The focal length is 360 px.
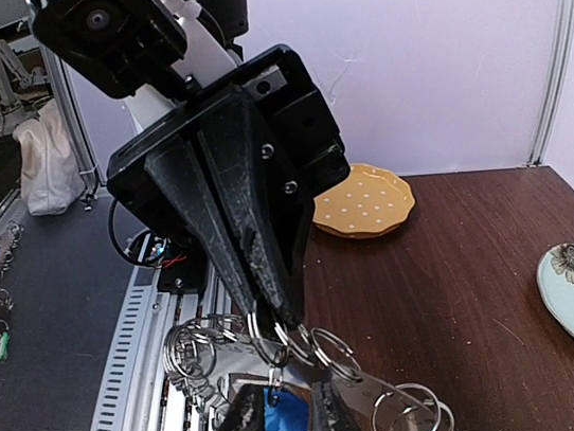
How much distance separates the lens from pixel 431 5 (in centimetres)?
53.4

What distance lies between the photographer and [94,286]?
48.1 cm

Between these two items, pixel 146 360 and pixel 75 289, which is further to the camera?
pixel 75 289

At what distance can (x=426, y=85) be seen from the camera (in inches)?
24.80

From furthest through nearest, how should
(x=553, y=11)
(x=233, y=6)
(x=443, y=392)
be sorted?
(x=553, y=11), (x=443, y=392), (x=233, y=6)

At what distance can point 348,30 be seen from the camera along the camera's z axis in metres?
0.564

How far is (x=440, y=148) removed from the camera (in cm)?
71.5

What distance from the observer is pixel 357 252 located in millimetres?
516

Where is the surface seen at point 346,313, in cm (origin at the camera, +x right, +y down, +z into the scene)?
(7.5, 12.3, 43.5)

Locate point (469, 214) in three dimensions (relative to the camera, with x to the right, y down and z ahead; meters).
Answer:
(0.313, 0.000, 0.564)

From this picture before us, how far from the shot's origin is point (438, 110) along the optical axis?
662 mm

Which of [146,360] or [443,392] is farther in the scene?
[146,360]

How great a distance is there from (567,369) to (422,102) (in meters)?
0.533

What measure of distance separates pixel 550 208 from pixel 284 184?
65.0 cm

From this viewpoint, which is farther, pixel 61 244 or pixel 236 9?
pixel 61 244

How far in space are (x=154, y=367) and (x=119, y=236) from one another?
272mm

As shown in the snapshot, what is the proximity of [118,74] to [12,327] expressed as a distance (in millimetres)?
511

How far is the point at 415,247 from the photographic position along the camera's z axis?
1.693 feet

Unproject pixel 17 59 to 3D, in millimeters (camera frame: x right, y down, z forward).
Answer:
(-901, -515, 887)

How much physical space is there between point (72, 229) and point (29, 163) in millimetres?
168

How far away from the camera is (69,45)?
0.093 meters

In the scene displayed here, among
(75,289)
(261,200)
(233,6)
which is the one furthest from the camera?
(75,289)

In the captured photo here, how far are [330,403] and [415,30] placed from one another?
65.5cm
